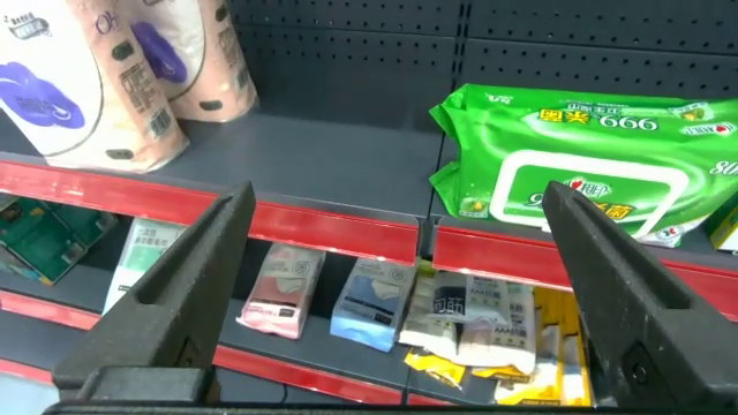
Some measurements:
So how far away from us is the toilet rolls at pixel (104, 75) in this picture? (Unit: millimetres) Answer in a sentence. Measured from the camera, the toilet rolls at pixel (104, 75) are 329 mm away.
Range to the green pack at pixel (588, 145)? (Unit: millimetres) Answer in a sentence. The green pack at pixel (588, 145) has a depth from the camera of 252 mm.
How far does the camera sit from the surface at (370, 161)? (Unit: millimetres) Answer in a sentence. The camera is separated from the surface at (370, 161) by 409 mm.
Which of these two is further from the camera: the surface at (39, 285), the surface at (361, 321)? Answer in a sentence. For the surface at (39, 285) versus the surface at (361, 321), the deeper object is the surface at (39, 285).
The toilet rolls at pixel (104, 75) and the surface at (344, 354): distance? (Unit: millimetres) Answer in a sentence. The toilet rolls at pixel (104, 75) and the surface at (344, 354) are 548 mm apart.
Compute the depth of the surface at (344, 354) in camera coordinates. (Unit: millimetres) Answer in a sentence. The photo places the surface at (344, 354) at a depth of 688 mm.
